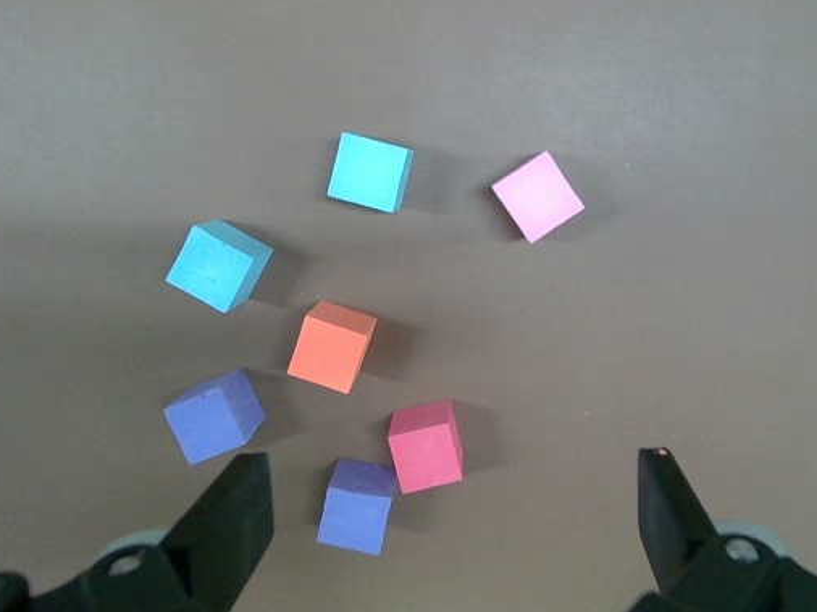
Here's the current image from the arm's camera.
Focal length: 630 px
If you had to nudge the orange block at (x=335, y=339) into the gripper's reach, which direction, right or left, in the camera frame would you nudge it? right
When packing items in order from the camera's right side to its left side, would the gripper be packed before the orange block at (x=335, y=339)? yes
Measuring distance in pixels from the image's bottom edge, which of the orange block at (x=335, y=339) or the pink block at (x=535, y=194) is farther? the pink block
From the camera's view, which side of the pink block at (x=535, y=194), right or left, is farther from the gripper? right
